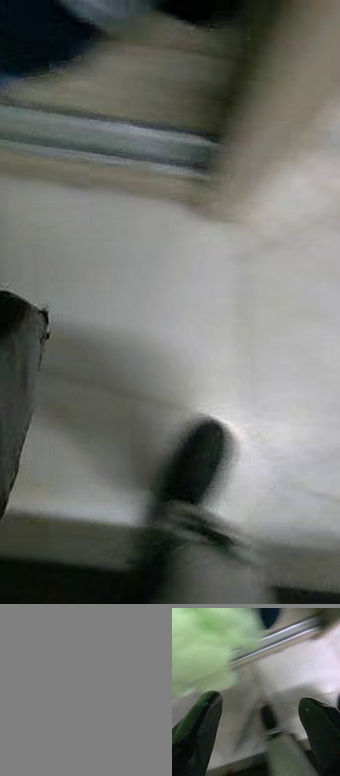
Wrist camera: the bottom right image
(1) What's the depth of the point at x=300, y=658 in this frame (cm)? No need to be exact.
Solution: ~62 centimetres
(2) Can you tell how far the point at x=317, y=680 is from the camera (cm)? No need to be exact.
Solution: ~63 centimetres
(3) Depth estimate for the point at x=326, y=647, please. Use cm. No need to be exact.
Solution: ~61 centimetres
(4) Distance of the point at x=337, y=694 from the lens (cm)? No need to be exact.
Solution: ~62 centimetres
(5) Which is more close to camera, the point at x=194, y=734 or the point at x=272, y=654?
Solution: the point at x=194, y=734
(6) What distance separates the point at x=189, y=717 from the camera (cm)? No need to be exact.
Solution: ~7 centimetres
